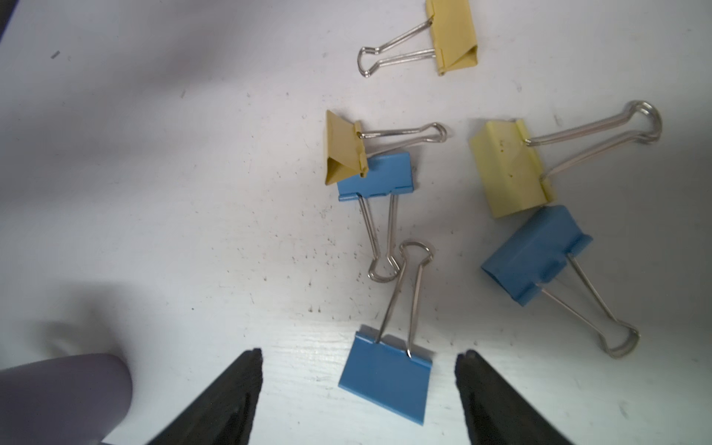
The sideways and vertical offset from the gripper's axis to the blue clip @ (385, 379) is 2 centimeters right and 6 centimeters down.
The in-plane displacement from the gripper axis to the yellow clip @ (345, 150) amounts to 1 centimeter to the left and 6 centimeters up.
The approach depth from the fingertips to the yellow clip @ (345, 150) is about 9 centimeters.
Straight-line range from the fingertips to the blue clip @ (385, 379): 7 centimeters.
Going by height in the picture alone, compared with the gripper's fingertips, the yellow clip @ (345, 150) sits higher.
